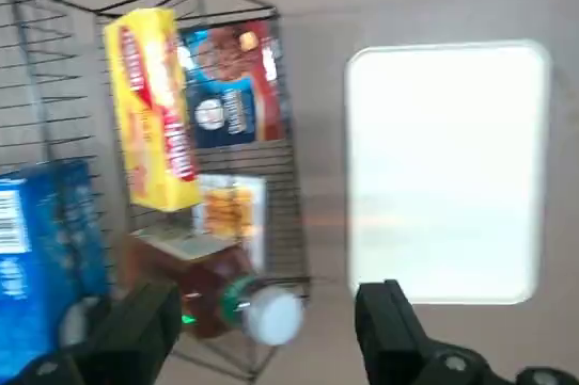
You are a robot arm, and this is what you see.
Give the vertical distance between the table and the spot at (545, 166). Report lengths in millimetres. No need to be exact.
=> 0
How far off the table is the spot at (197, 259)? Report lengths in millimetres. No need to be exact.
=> 285
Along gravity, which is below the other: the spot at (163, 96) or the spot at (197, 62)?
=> spot at (197, 62)
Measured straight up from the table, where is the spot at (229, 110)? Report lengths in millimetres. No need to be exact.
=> 60
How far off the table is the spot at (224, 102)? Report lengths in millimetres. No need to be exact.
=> 60
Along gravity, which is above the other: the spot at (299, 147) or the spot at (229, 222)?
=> spot at (229, 222)
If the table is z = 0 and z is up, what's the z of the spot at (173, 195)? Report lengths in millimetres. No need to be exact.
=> 213
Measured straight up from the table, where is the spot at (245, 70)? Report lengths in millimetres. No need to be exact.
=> 61
